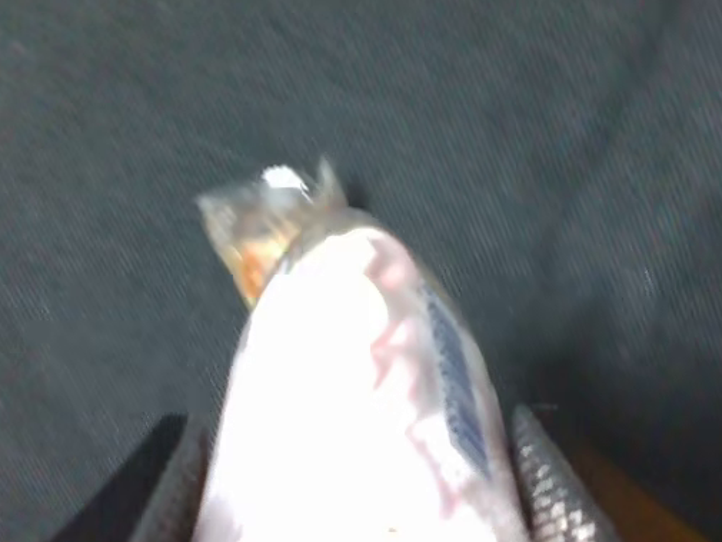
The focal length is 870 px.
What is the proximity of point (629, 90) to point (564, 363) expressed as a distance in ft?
0.299

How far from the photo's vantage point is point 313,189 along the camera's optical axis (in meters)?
0.276

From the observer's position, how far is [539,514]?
99mm

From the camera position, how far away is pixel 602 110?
0.272 m

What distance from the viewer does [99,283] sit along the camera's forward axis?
0.966 feet

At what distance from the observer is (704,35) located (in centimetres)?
26.4

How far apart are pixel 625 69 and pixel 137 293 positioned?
0.173 m

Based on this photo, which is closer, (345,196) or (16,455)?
(345,196)

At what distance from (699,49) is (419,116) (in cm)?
8.5

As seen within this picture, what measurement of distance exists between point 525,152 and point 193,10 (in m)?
0.113

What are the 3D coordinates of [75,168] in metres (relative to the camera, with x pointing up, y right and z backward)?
(0.034, -0.094, -0.284)

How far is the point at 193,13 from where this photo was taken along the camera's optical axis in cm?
26.9

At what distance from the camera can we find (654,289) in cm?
28.6

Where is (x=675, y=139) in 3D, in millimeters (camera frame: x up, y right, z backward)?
(41, 96, -273)

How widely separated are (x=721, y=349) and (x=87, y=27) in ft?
0.749

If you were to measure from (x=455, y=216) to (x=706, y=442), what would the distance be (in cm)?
11.5

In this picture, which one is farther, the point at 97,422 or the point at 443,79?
the point at 97,422

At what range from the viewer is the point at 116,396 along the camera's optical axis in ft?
1.004

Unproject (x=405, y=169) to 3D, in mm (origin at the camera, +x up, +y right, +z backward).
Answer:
(33, 14, -280)

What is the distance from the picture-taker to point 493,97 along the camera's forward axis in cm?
27.3

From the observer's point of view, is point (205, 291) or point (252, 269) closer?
point (252, 269)
